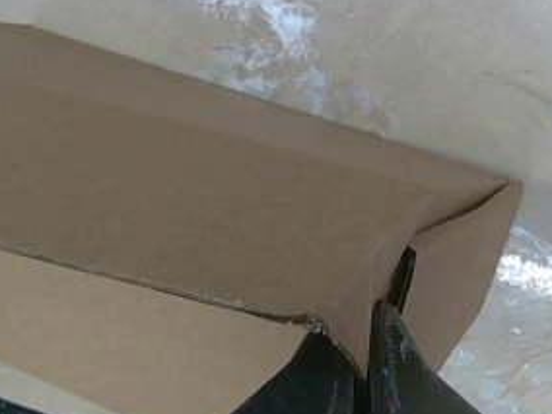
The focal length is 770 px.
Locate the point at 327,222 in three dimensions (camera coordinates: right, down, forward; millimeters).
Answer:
(10, 3, 152)

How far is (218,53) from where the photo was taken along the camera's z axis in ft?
1.221

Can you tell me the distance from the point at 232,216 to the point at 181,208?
10mm

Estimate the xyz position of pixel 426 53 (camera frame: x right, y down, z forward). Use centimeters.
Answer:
(6.7, -6.8, 33.6)

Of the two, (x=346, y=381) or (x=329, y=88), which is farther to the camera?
(x=329, y=88)

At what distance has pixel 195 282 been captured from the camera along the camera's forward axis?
126 millimetres

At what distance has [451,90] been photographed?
335mm

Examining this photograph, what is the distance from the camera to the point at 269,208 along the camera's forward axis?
158mm

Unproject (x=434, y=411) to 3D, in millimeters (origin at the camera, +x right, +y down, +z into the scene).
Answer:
(18, 24, 87)

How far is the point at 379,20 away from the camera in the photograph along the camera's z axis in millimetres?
341

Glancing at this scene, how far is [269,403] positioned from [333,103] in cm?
27.4

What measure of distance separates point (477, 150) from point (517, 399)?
11.9 centimetres

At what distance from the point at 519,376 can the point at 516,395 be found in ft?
0.033

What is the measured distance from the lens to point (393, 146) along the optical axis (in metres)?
0.339

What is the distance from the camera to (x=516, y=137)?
1.075 feet

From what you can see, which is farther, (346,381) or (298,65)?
(298,65)

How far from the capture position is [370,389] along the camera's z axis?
3.90 inches

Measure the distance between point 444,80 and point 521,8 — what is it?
0.147 ft

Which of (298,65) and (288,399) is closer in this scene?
(288,399)

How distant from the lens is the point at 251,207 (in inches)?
6.24

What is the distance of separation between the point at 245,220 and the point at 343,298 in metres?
0.037
